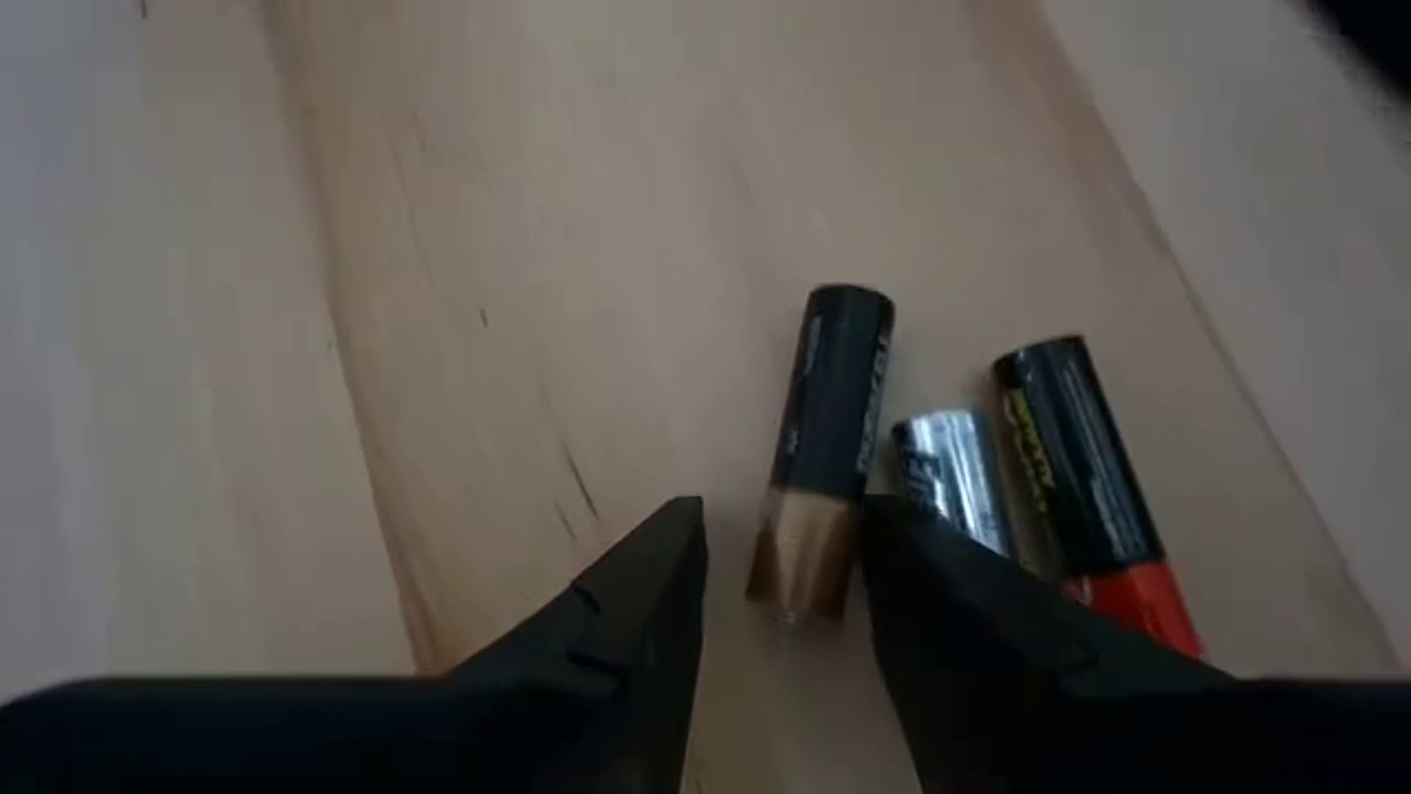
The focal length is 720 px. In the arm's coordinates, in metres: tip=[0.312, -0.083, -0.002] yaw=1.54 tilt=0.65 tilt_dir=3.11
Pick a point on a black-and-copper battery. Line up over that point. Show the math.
Black-and-copper battery: pixel (823, 477)
Spot straight below the gripper: (776, 527)
Offset right in the image ≈ 0.006 m
Offset up in the image ≈ 0.005 m
Image right, in the arm's axes = (cos(yaw), sin(yaw)) = (cos(1.54), sin(1.54)) = (0.031, 1.000)
Image up, in the arm's axes = (-sin(yaw), cos(yaw)) = (-1.000, 0.031)
Move = offset right × image right + offset up × image up = 0.006 × (0.031, 1.000) + 0.005 × (-1.000, 0.031) = (-0.005, 0.006) m
New position = tip + move = (0.312, -0.083) + (-0.005, 0.006) = (0.307, -0.077) m
Length of the move = √((-0.005)² + 0.006²) = 0.008 m
Lined up before moving (within 0.02 m)? 0.008 < 0.02, so yes
